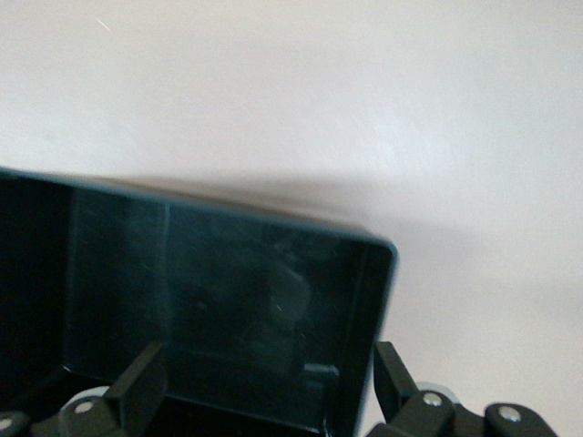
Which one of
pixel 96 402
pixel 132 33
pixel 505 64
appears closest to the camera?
pixel 96 402

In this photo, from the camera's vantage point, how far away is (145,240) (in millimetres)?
359

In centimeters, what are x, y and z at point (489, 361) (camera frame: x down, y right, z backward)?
(13.5, 18.6, -33.3)

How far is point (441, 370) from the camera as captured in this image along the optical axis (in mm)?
340

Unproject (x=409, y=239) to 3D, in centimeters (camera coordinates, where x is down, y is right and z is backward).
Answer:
(1.9, 10.7, -32.7)

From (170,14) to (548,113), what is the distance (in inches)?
13.74

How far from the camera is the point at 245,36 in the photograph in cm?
32.1

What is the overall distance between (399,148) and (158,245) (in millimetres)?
253

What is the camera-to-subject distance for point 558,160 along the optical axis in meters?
0.302

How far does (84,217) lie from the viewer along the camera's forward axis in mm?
364

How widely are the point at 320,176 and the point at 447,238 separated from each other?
0.130 meters

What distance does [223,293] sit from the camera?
356 millimetres

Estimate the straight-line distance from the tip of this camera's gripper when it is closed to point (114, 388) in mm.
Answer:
69

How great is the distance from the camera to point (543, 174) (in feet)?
1.000

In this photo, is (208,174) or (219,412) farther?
(219,412)

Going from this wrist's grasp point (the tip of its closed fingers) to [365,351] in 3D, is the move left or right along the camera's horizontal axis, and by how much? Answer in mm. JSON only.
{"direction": "right", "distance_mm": 69}

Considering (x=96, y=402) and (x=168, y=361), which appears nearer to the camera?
(x=96, y=402)

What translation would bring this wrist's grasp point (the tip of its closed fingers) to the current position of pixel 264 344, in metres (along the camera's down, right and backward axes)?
(0.067, -0.019, -0.194)

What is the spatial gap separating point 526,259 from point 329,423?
0.248 metres

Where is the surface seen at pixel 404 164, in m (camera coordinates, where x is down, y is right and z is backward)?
(-0.050, 0.100, -0.319)

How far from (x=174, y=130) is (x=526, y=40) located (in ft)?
1.053

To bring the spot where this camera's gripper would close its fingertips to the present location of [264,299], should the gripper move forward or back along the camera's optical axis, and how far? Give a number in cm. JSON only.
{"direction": "forward", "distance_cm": 18.8}

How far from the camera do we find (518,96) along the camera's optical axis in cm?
29.9

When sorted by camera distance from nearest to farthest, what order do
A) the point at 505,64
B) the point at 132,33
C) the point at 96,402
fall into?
the point at 96,402
the point at 505,64
the point at 132,33

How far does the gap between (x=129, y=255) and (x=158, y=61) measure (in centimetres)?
19.5

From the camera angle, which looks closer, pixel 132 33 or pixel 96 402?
pixel 96 402

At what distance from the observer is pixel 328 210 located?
333 millimetres
